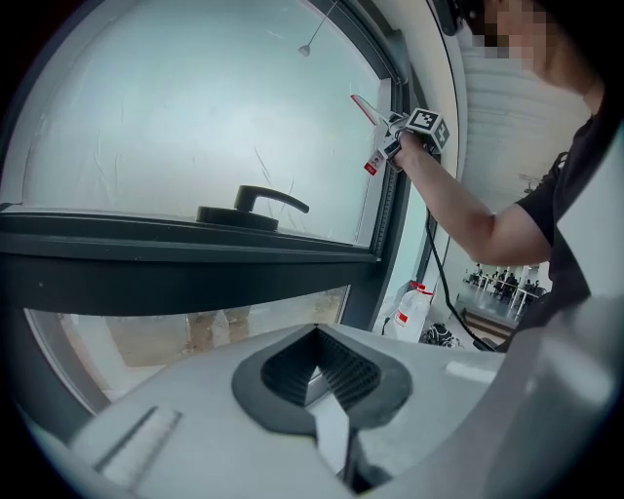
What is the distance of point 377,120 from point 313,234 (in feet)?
1.544

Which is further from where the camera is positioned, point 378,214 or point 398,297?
point 398,297

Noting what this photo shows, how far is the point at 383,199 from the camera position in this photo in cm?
43.6

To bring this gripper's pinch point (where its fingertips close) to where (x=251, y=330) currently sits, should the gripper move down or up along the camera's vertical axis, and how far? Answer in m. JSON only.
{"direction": "down", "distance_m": 0.134}

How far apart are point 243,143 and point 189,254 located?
0.597 ft

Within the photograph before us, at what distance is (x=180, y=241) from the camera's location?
0.418 feet

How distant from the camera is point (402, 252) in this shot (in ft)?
3.170

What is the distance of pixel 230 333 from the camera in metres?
0.263

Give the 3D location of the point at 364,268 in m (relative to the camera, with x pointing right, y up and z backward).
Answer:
(0.153, -0.057, -0.432)

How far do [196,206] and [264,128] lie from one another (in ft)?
0.555

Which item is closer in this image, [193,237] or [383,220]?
[193,237]

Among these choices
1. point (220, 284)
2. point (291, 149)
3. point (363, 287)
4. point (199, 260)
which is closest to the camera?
point (199, 260)

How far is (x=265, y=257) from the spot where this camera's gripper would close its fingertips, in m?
0.118

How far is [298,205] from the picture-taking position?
25.1cm

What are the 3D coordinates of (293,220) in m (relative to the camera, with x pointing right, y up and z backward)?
(-0.039, 0.057, -0.286)

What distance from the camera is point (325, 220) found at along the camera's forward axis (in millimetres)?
354

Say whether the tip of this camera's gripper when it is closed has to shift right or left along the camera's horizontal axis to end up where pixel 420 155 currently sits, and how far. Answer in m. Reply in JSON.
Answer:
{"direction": "right", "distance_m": 0.228}

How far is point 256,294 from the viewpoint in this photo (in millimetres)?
203

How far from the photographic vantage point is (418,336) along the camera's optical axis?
3.438 feet

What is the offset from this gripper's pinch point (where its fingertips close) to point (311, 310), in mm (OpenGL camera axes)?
(-15, -140, -339)

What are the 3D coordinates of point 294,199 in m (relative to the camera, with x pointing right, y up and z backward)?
(-0.032, 0.086, -0.242)

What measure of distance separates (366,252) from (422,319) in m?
1.133

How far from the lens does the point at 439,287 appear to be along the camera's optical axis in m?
2.130

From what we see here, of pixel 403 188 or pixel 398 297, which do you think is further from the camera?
pixel 398 297

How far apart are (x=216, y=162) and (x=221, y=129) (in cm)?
5.3

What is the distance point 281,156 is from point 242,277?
0.707ft

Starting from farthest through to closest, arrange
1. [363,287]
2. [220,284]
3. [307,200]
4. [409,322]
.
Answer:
1. [409,322]
2. [363,287]
3. [307,200]
4. [220,284]
